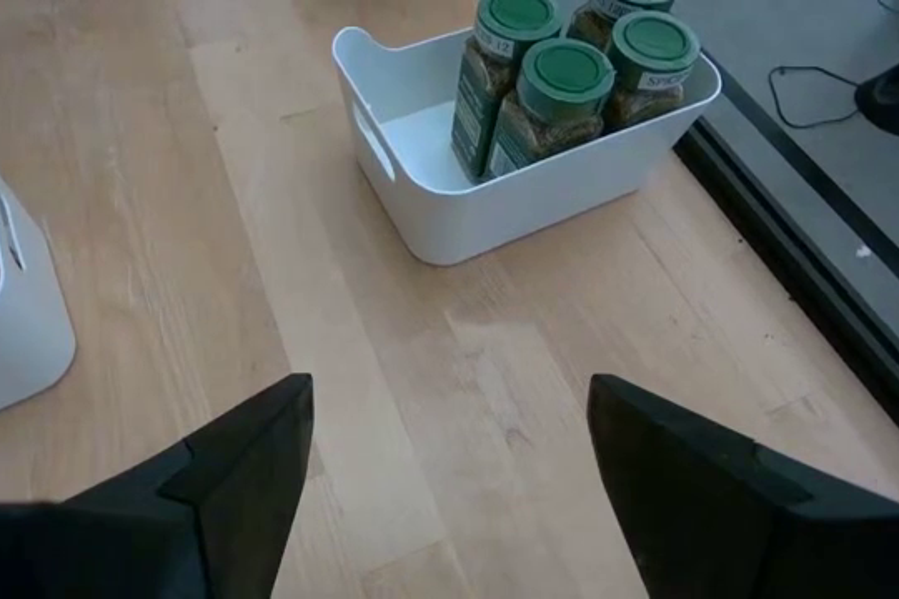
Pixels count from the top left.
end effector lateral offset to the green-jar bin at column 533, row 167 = Right: 54 millimetres.
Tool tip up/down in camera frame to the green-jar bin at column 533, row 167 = Up.
